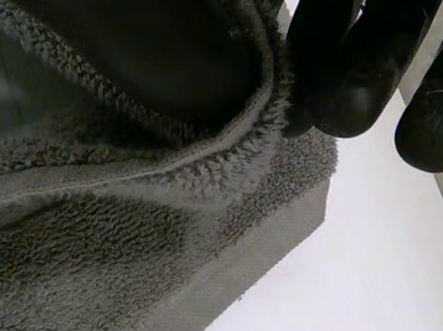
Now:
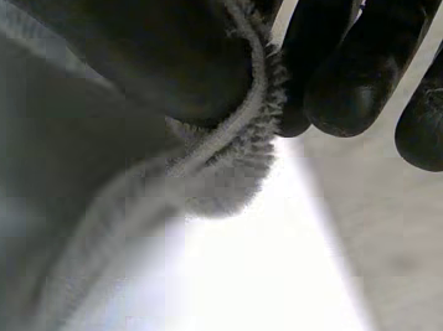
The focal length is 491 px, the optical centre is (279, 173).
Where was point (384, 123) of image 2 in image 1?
out of view
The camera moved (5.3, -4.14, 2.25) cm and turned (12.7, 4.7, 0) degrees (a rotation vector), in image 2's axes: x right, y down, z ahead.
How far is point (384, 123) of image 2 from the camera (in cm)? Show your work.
In image 1: out of view, so can't triangulate
Depth by eye ≈ 62.5 cm
